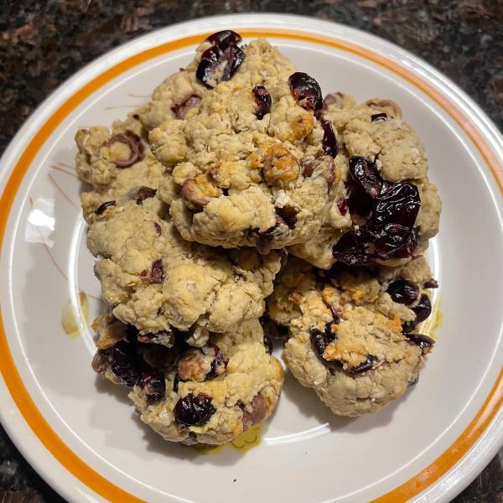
open gripper how much for the oatmeal cookie @ x=251, y=156?
[1] 6.0 inches [2] 1.4 inches [3] 2.8 inches
Answer:
3
How far is the pile of cookie @ x=256, y=246 from where the picture was taken?
[1] 3.8 inches [2] 6.3 inches [3] 10.3 inches
Answer:
3
Does the pile of cookie @ x=256, y=246 fit in 7.3 inches of space side to side?
[1] Yes [2] No
Answer:
1
